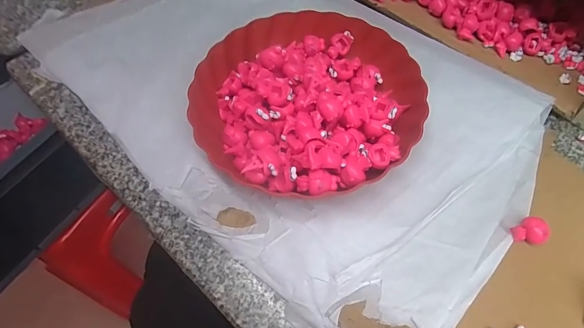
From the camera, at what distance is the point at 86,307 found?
76.4 cm

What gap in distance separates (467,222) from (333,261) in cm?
13.9

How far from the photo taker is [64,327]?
28.94 inches

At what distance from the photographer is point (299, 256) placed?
335 mm

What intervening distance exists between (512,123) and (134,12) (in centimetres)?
50.0

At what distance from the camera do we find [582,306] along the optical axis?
0.297m

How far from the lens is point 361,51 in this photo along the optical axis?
1.448ft

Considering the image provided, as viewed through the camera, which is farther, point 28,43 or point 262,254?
point 28,43

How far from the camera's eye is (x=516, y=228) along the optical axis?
333mm

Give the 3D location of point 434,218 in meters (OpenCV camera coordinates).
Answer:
(0.142, 0.054, 0.344)

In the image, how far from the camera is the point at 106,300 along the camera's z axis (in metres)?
0.762

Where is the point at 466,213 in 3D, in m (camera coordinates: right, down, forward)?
(0.176, 0.050, 0.345)

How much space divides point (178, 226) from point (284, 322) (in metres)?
0.142

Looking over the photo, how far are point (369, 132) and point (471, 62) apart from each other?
183 millimetres

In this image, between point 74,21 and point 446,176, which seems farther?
point 74,21

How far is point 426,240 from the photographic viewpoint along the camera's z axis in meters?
0.335

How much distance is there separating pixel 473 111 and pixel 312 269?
0.838 feet

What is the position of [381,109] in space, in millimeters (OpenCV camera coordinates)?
(95, -57, 374)

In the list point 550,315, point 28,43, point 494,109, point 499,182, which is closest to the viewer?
point 550,315

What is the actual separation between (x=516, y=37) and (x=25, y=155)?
66.3 cm

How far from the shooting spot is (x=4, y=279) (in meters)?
0.608

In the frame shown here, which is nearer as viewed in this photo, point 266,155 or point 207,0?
point 266,155

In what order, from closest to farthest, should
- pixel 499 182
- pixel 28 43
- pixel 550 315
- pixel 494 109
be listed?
1. pixel 550 315
2. pixel 499 182
3. pixel 494 109
4. pixel 28 43
